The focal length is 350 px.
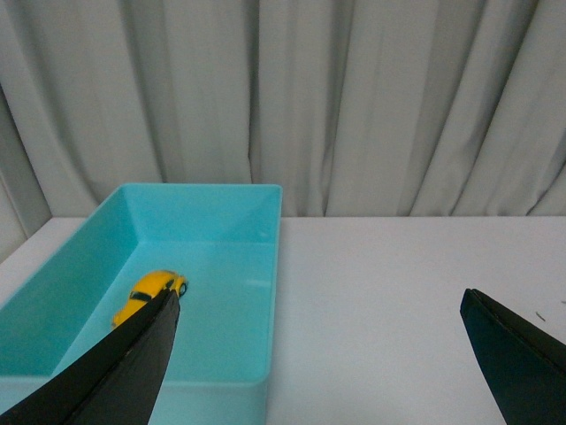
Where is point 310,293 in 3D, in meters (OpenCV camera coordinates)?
(0.037, 0.100, 0.465)

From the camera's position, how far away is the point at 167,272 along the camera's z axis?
443 millimetres

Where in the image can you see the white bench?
[398,293]

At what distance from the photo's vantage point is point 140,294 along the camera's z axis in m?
0.40

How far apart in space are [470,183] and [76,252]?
54.9cm

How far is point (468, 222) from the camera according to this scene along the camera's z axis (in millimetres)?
635

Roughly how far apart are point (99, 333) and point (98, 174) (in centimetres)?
25.5

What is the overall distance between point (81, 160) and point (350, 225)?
17.40 inches

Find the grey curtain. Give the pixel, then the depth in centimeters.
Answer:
[292,98], 46.6 centimeters

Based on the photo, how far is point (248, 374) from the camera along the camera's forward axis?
0.36 metres

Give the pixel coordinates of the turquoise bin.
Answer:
(266, 266)

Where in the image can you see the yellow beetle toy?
[149,293]

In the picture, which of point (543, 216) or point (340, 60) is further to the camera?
point (543, 216)

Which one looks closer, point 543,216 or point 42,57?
point 42,57

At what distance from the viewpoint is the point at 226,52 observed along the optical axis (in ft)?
1.44

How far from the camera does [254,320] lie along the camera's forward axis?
416mm

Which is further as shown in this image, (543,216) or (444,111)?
(543,216)

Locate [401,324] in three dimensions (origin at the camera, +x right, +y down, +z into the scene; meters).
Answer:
(0.141, 0.127, 0.418)

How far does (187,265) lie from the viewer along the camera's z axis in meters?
0.51

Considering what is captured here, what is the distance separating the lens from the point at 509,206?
22.48 inches

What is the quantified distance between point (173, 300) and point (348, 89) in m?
0.43
